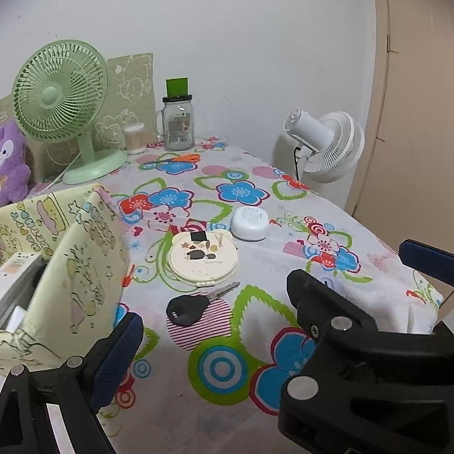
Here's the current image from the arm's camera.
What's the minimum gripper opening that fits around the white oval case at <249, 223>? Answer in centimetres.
approx. 4.5 cm
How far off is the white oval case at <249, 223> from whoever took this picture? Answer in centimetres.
approx. 25.6 cm
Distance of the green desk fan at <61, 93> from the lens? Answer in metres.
approx. 0.241 m
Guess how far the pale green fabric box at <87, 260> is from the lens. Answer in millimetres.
approx. 137 mm
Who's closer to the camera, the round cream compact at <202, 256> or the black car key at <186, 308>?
the black car key
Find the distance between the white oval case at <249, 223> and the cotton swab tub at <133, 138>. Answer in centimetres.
approx. 43.2 cm
